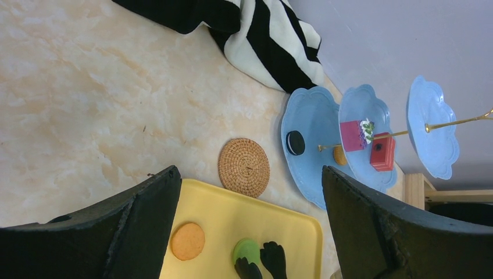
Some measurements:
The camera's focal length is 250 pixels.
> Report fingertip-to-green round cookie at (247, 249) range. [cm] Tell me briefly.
About 25.1cm.
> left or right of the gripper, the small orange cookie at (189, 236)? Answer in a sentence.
I'm going with left.
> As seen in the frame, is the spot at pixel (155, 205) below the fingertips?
Yes.
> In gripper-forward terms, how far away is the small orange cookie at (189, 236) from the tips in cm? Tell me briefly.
2.4cm along the approach axis.
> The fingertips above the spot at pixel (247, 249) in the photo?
Yes.
